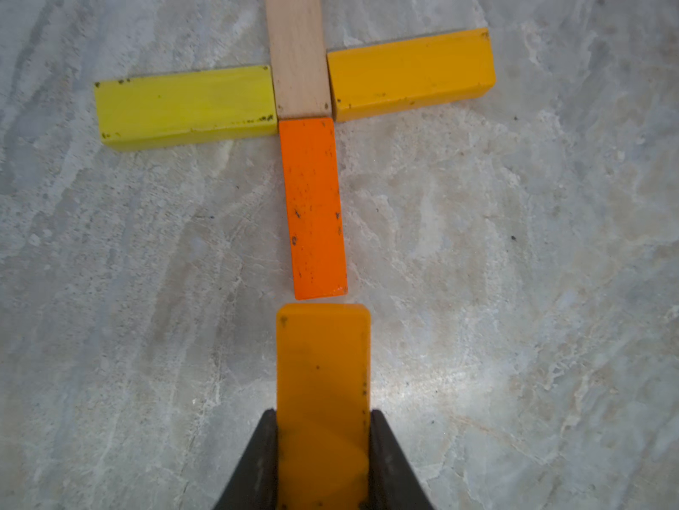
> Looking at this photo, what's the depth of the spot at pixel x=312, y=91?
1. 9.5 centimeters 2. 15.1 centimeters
2
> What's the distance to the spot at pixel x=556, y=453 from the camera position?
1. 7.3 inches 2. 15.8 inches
1
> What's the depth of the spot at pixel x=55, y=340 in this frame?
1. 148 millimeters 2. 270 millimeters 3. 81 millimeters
1
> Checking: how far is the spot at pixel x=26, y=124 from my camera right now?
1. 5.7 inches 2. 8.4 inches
1
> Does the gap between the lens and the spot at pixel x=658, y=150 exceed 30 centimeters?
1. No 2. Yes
1
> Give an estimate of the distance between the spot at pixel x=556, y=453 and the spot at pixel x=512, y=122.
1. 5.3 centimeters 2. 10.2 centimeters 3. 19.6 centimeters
3
